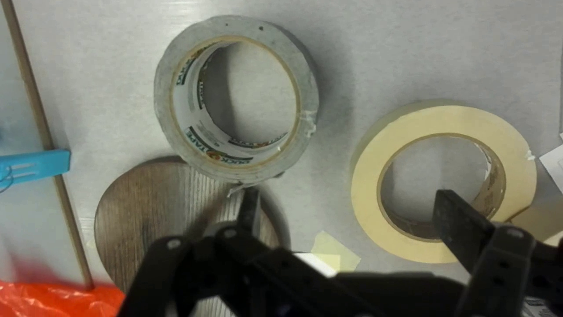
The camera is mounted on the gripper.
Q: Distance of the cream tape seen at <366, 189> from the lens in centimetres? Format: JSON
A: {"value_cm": 22.2}
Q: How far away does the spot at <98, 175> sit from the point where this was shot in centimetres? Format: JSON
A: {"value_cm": 28.5}
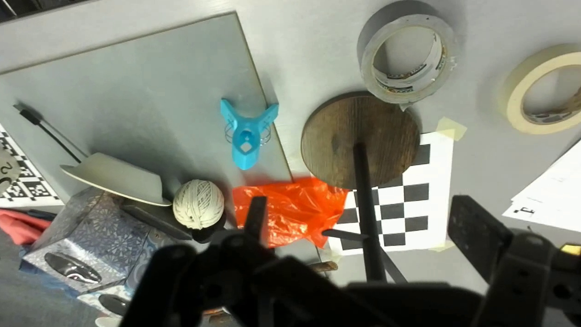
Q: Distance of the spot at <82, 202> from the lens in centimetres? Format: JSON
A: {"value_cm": 56.1}
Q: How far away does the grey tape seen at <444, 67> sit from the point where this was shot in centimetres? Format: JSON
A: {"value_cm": 36.9}
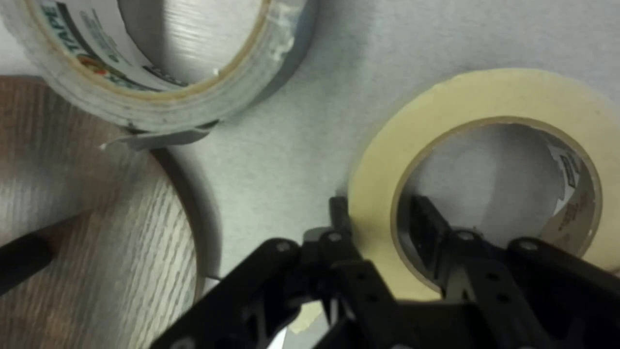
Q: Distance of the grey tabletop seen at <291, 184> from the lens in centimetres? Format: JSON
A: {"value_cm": 17.2}
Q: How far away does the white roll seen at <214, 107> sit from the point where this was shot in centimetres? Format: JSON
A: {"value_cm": 11.5}
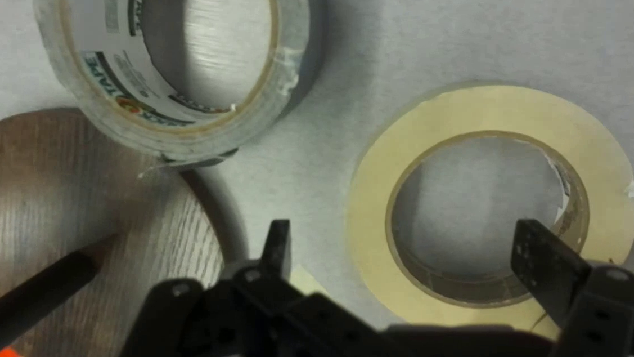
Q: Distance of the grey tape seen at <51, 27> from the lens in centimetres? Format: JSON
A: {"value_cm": 15.2}
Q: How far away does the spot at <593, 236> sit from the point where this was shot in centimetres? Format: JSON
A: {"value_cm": 16.5}
